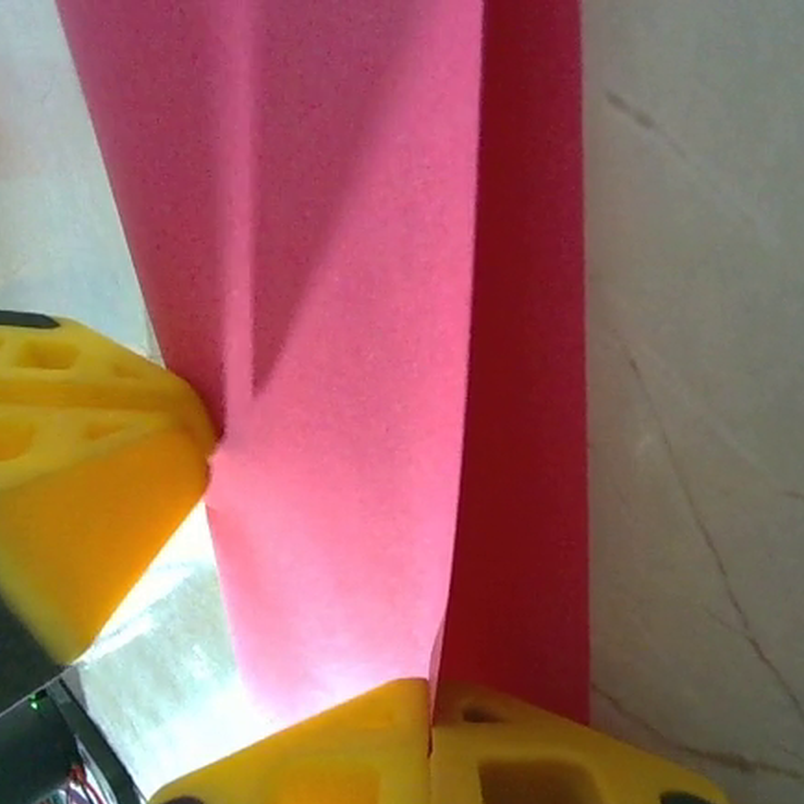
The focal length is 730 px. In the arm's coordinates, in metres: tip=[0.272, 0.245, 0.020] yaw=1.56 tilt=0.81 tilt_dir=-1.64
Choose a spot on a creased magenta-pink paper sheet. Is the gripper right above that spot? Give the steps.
Creased magenta-pink paper sheet: pixel (289, 143)
Where the gripper would land: (483, 681)
Offset right in the image ≈ -0.030 m
Offset up in the image ≈ 0.068 m
Image right, in the arm's axes = (cos(yaw), sin(yaw)) = (cos(1.56), sin(1.56)) = (0.011, 1.000)
Image up, in the arm's axes = (-sin(yaw), cos(yaw)) = (-1.000, 0.011)
Move = offset right × image right + offset up × image up = -0.030 × (0.011, 1.000) + 0.068 × (-1.000, 0.011) = (-0.068, -0.029) m
Target = tip + move = (0.272, 0.245) + (-0.068, -0.029) = (0.204, 0.216) m
Distance to move = √((-0.068)² + (-0.029)²) = 0.074 m
Lined up (within 0.02 m)? 0.074 ≥ 0.02, so no
